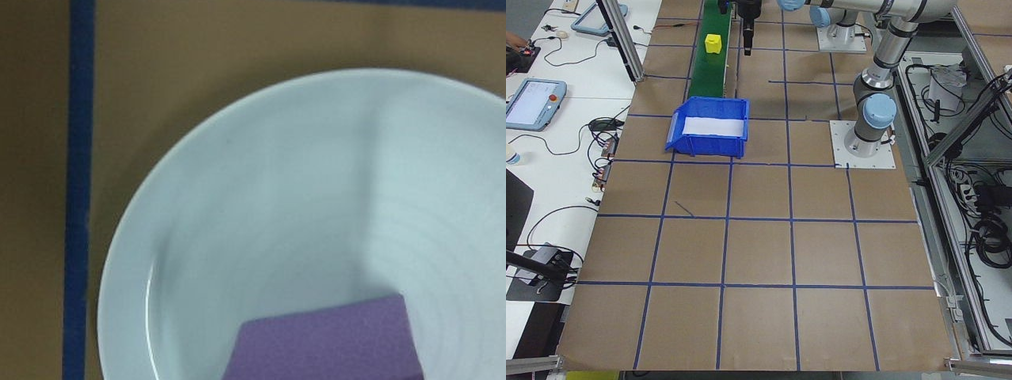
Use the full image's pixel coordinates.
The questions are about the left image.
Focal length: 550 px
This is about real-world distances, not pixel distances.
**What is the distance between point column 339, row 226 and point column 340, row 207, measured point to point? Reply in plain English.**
A string stretched from point column 339, row 226 to point column 340, row 207 would measure 0.7 centimeters.

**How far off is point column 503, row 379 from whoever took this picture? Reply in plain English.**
The range from the camera to point column 503, row 379 is 19.8 centimeters.

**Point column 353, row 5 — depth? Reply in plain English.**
Point column 353, row 5 appears at a camera distance of 19.1 centimeters.

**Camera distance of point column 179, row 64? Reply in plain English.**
From the lens, point column 179, row 64 is about 20.3 centimeters away.

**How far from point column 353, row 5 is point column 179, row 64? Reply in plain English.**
Point column 353, row 5 lies at a distance from point column 179, row 64 of about 6.4 centimeters.

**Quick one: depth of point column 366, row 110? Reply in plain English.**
Relative to the camera, point column 366, row 110 sits at a depth of 18.6 centimeters.

